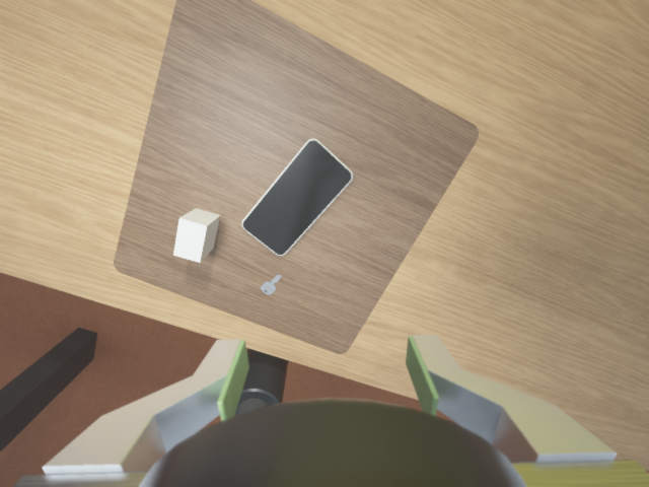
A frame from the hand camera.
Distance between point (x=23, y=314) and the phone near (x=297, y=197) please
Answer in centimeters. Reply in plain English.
A straight line from point (x=23, y=314) to the phone near (x=297, y=197) would be 171.6 centimeters long.
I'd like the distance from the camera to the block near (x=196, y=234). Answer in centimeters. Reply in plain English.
The block near (x=196, y=234) lies at roughly 35.9 centimeters from the camera.
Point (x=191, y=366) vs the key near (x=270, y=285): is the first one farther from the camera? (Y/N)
Y
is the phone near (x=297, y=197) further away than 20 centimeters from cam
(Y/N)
Y
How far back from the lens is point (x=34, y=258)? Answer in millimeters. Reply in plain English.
Along the camera's viewing axis, point (x=34, y=258) is 423 millimeters out.
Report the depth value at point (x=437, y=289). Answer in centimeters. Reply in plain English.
Point (x=437, y=289) lies at roughly 44.7 centimeters from the camera.
